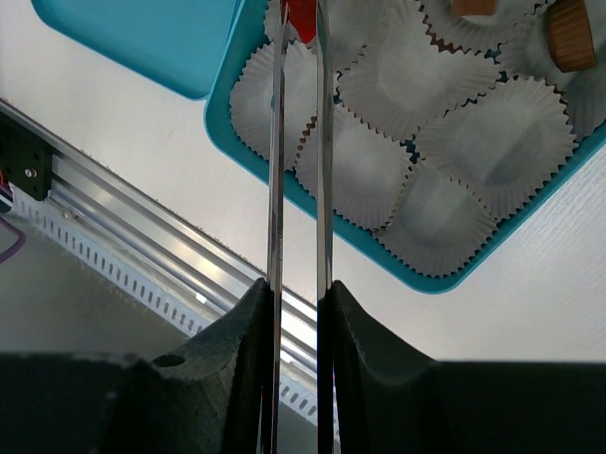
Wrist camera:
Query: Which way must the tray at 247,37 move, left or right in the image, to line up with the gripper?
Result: Right
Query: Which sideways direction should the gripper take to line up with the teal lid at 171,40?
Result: Left
